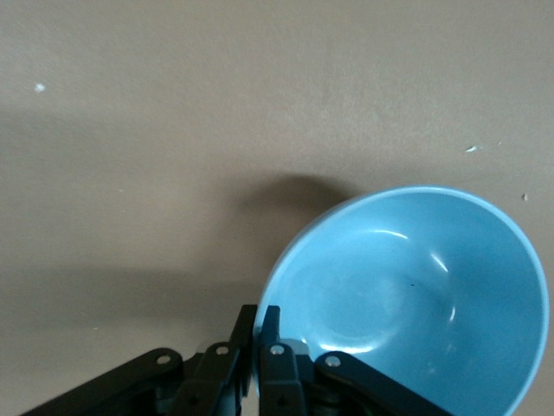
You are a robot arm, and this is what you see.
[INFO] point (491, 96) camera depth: 19.6 cm
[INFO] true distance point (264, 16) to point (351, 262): 13.1 cm
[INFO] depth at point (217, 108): 16.6 cm
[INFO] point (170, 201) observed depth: 17.2 cm
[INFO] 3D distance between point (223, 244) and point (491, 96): 17.8 cm
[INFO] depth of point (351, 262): 17.9 cm
